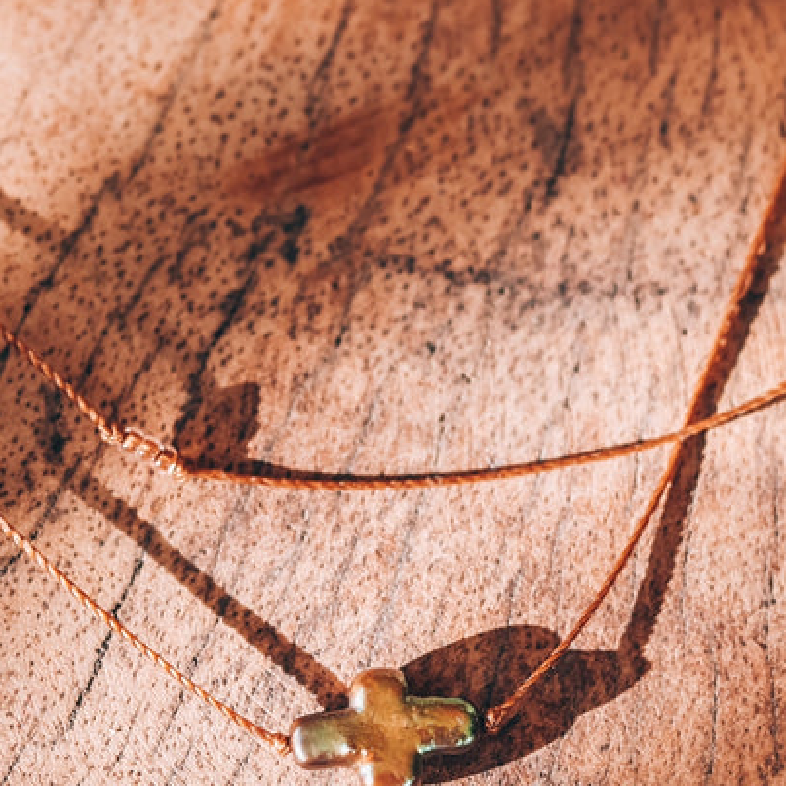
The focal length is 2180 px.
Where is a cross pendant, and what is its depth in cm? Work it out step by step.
Pixel: (383, 734)
Edge pixels: (289, 744), (476, 722)
Span in the image = √((476 - 289)² + (744 - 722)²) = 188 px
Real span ≈ 1.4 cm
Depth = focal length · real span / span in the image = 2180 · 1.4 / 188 = 16.2 cm
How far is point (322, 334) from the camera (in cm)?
17.9
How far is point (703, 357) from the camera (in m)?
0.18
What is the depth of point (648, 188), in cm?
18.6
